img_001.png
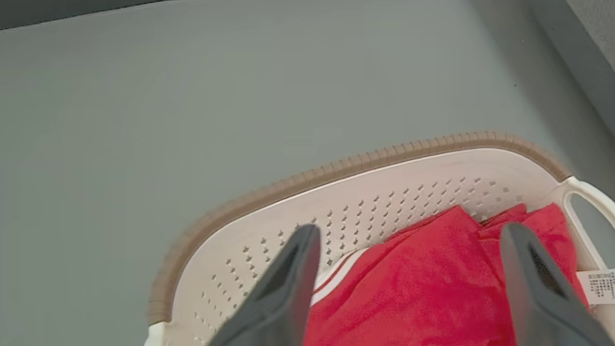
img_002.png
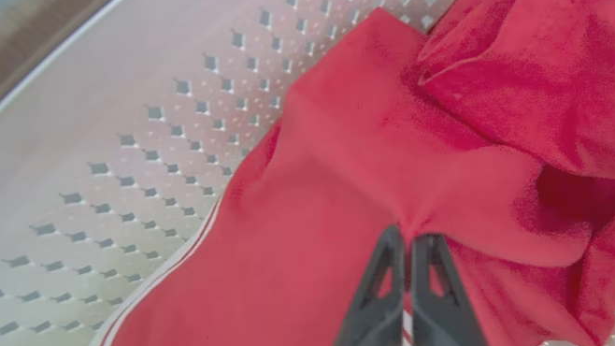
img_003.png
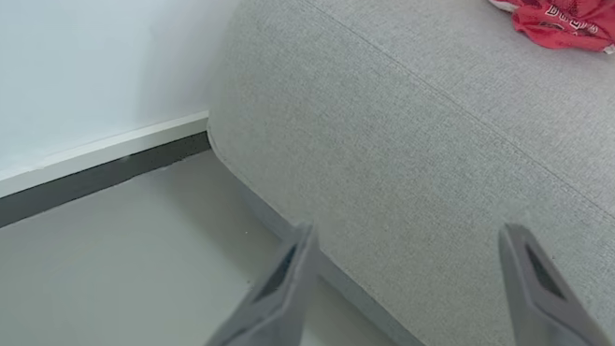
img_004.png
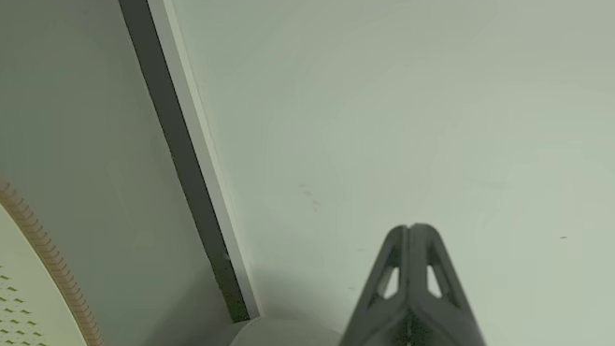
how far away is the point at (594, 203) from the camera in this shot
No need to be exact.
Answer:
approximately 21 inches
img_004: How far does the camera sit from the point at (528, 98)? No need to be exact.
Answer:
approximately 21 inches
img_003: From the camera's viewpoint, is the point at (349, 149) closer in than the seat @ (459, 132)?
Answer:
no
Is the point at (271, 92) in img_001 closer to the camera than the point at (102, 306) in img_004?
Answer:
yes
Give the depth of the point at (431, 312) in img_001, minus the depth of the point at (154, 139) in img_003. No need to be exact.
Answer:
-12 inches
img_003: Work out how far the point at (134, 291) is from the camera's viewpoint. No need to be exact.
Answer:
approximately 21 inches
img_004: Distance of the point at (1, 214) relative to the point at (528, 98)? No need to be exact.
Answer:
approximately 21 inches
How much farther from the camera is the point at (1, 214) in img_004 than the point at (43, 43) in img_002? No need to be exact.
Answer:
10 inches
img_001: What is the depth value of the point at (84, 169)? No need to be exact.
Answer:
approximately 18 inches
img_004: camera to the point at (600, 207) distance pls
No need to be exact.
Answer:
approximately 21 inches
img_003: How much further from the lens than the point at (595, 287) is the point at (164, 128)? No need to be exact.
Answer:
approximately 14 inches
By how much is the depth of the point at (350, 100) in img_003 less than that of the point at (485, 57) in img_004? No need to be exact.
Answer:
5 inches
